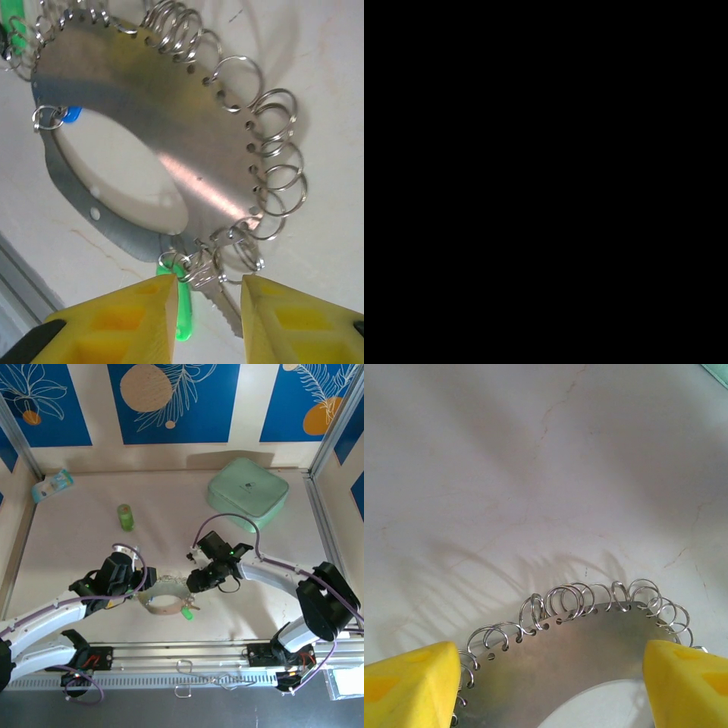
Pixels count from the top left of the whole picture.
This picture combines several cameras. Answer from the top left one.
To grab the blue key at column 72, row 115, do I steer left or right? Left
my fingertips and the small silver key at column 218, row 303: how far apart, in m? About 0.071 meters
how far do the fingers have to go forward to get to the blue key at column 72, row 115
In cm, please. About 11.3 centimeters
